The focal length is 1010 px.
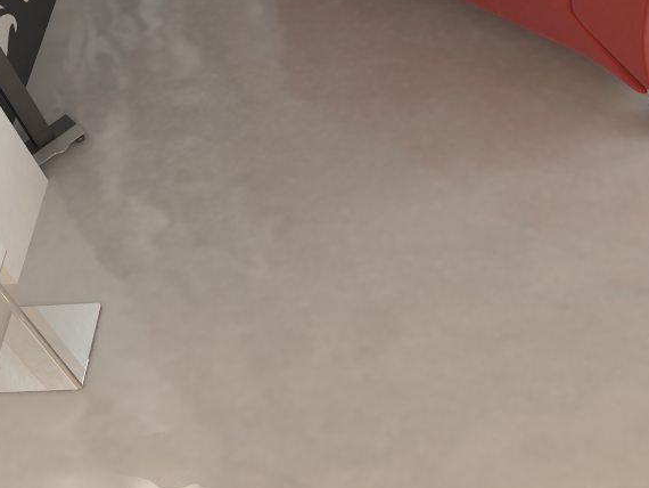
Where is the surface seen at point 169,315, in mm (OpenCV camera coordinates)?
(-445, 203, 2928)

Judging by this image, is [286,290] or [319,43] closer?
[286,290]

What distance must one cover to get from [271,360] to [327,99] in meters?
0.97

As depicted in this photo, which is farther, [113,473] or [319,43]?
[319,43]

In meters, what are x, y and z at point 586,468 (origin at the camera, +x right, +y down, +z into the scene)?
(0.63, 0.53, 2.42)

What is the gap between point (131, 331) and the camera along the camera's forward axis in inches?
115

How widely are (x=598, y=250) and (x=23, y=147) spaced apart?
1.78m

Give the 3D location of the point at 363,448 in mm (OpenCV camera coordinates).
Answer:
(100, 513, 2568)

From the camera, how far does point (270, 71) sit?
3.44 meters

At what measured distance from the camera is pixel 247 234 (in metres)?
3.04

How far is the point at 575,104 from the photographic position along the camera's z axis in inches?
122

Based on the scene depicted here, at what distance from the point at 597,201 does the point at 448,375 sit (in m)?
0.69

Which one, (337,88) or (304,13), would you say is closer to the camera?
(337,88)

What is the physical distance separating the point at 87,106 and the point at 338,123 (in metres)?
0.92

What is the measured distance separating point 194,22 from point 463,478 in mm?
2000

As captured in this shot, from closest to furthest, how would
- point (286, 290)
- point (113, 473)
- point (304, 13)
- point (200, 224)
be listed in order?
point (113, 473) → point (286, 290) → point (200, 224) → point (304, 13)

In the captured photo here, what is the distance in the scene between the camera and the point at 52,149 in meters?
3.36

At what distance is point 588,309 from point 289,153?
1073 millimetres

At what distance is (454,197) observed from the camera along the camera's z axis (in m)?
2.97

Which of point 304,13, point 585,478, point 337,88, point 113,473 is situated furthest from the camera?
point 304,13

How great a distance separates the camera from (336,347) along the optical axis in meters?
2.76

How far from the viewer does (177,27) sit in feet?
12.0

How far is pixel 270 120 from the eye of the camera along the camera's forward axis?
330cm
